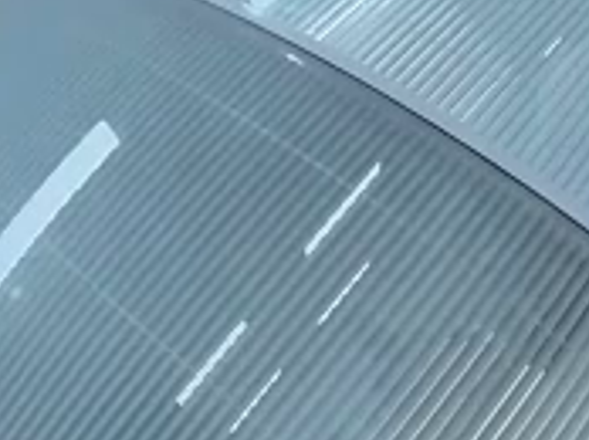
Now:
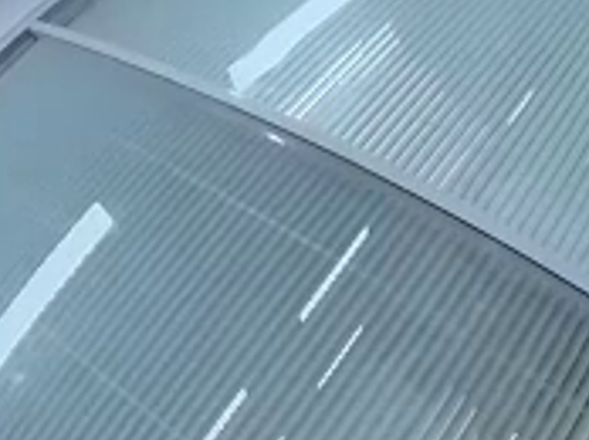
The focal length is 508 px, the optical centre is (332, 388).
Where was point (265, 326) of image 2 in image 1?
[273, 250]
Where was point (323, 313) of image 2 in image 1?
[332, 243]
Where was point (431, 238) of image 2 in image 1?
[448, 173]
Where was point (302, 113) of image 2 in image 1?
[323, 34]
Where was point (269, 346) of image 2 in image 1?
[275, 272]
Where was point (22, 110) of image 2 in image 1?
[29, 21]
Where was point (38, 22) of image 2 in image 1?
out of view
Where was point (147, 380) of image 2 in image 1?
[148, 302]
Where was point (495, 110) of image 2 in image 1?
[525, 48]
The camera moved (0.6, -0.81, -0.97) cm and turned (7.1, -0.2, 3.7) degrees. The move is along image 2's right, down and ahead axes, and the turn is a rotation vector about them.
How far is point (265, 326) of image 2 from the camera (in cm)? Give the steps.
In image 1: (273, 250)
Lens distortion: small
With the camera's turn undone = (273, 250) rotated by (-7.1, 0.2, -3.7) degrees = (270, 320)
Disparity in y = 320 - 326 = -6 px, too small to triangulate
Depth ~ 78.2 cm
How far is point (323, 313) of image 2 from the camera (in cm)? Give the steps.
In image 1: (332, 243)
Lens distortion: small
With the camera's turn undone = (332, 243) rotated by (-7.1, 0.2, -3.7) degrees = (327, 309)
Disparity in x = 327 - 323 = 4 px, too small to triangulate
Depth ~ 78.2 cm
